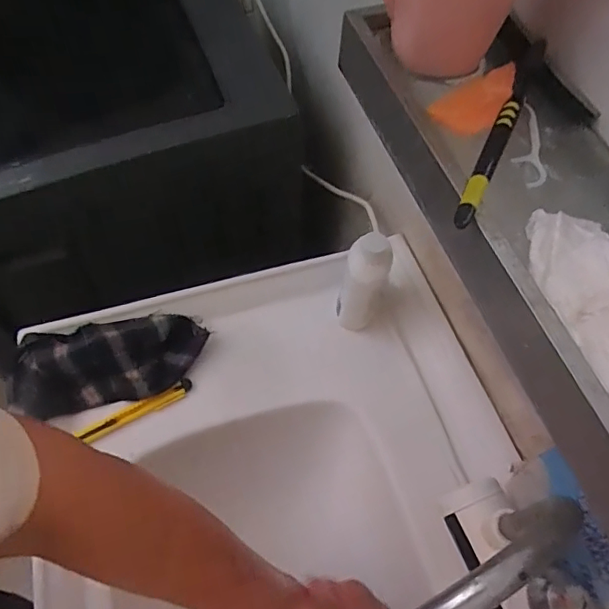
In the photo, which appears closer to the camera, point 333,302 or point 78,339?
point 78,339

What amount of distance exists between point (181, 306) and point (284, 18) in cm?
40.0

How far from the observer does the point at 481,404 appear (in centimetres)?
57.7

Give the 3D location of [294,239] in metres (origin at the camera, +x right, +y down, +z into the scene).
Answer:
(-0.019, -0.128, 0.993)

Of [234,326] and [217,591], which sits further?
[234,326]

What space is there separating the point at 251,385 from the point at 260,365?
27mm

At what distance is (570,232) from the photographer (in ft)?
0.88

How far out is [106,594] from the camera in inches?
17.66

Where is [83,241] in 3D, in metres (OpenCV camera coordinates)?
(-0.290, -0.083, 0.667)

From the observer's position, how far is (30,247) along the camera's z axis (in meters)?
0.64

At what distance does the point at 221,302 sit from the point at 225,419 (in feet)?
0.46

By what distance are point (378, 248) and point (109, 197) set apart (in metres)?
0.35

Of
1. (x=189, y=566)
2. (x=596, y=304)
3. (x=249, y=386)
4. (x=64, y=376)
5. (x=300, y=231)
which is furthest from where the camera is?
(x=300, y=231)

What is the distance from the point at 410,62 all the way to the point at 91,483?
0.35 meters

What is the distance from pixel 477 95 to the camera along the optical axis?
32.7 centimetres

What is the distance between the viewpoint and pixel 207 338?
1.908 feet

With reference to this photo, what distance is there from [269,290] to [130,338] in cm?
17.4

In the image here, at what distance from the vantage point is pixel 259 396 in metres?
0.58

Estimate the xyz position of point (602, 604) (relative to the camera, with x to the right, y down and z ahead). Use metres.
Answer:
(0.220, 0.222, 0.375)

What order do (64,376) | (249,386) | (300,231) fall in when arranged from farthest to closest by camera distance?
(300,231), (249,386), (64,376)

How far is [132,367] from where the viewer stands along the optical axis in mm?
544

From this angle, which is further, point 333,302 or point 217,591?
point 333,302

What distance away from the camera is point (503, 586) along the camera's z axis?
9.64 inches
